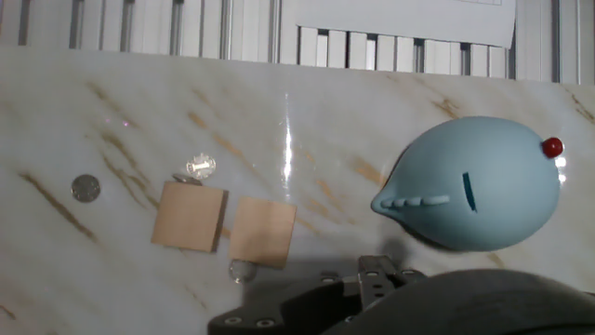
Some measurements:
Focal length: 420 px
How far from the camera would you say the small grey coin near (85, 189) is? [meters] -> Maybe 0.371 m.
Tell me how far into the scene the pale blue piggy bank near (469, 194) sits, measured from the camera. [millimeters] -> Looks like 290 mm.
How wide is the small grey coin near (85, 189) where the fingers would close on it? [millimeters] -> Just about 25 mm.
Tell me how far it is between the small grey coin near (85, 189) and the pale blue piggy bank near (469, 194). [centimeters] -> About 31.6 cm apart.
